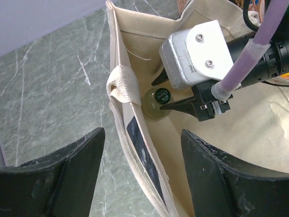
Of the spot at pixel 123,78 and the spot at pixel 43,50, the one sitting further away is the spot at pixel 43,50.
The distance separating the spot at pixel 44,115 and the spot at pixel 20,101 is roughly 9 cm.
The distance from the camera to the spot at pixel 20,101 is 49 cm.
